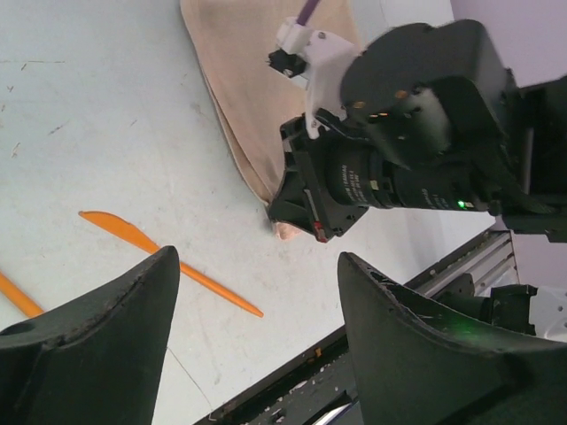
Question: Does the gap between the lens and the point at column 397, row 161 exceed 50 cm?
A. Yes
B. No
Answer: B. No

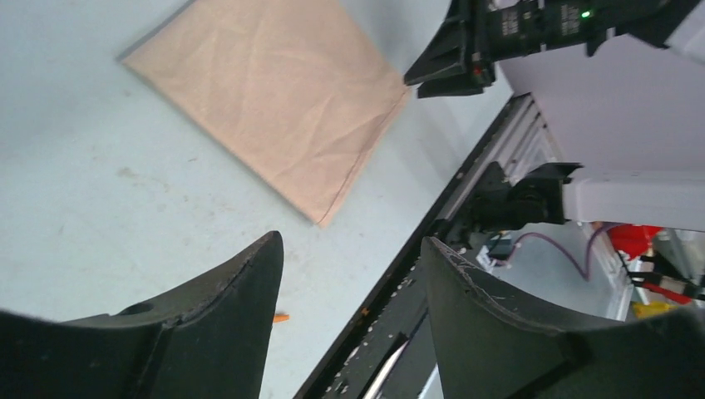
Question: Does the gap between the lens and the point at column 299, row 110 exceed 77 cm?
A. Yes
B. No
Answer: B. No

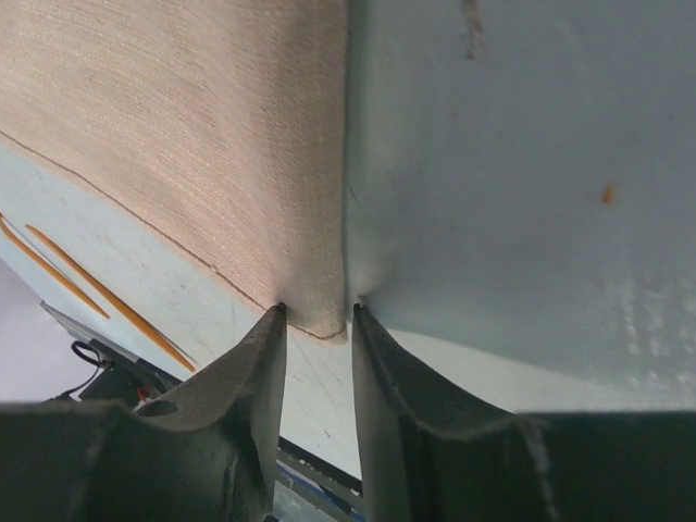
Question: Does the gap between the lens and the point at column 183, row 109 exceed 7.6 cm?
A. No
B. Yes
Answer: B. Yes

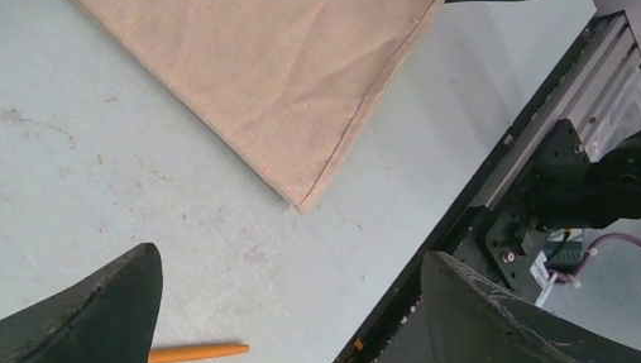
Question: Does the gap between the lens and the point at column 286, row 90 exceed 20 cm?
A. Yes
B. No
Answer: A. Yes

